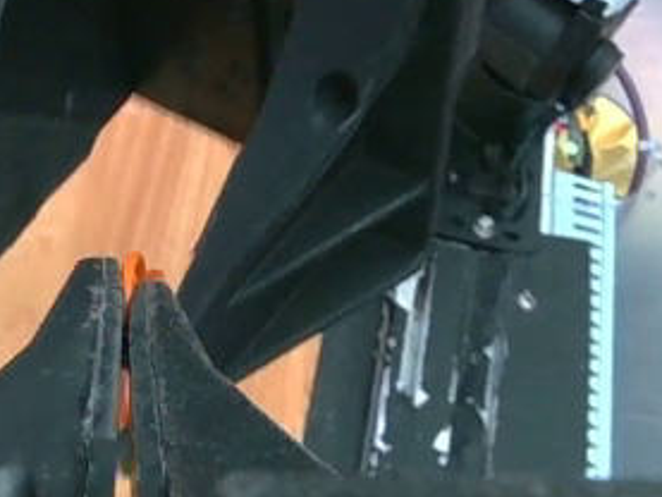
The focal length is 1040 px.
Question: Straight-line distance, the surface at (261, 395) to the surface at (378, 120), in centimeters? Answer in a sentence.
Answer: The 3D distance between the surface at (261, 395) and the surface at (378, 120) comes to 41.0 centimetres.

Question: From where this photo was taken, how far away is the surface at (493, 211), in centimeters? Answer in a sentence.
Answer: Along the camera's viewing axis, the surface at (493, 211) is 67.5 centimetres out.

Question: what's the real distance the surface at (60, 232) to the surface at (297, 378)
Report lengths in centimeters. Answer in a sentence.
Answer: Measured point to point, the surface at (60, 232) and the surface at (297, 378) are 16.3 centimetres apart.

